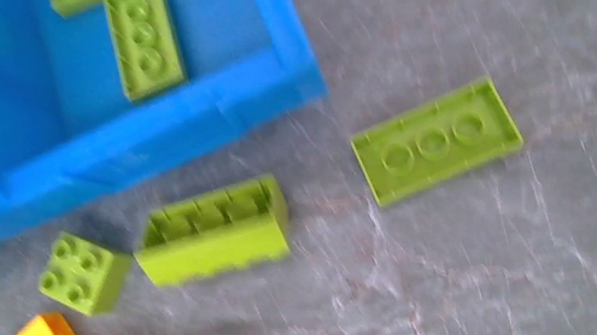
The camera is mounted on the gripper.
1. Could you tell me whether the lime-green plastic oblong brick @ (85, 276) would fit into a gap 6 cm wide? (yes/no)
yes
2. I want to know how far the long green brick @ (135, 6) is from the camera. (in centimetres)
Depth: 25.1 cm.
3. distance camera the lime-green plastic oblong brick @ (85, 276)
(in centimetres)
That's 22.4 cm.
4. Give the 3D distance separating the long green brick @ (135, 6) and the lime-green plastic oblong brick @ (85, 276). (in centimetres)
Around 14.4 cm.
